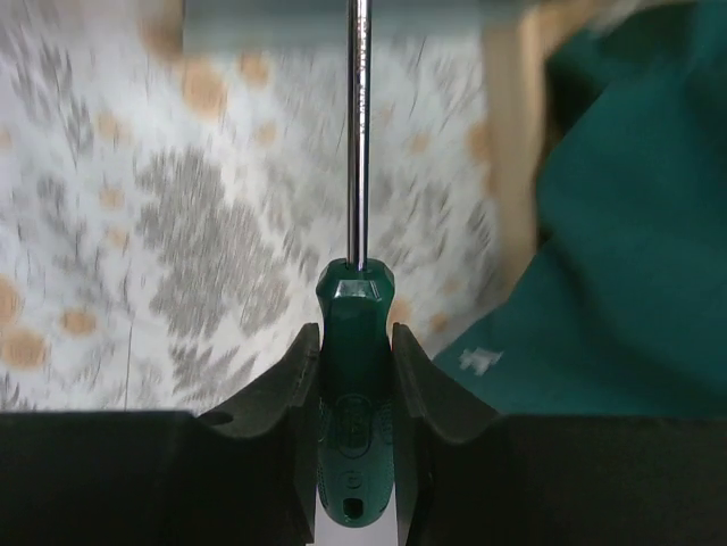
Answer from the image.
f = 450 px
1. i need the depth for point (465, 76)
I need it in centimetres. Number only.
38.5
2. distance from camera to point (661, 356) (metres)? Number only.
0.254
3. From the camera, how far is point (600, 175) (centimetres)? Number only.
30.7
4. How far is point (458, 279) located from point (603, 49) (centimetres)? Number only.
22.1
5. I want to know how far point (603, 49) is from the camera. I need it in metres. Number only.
0.338
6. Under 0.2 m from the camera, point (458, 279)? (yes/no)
No.
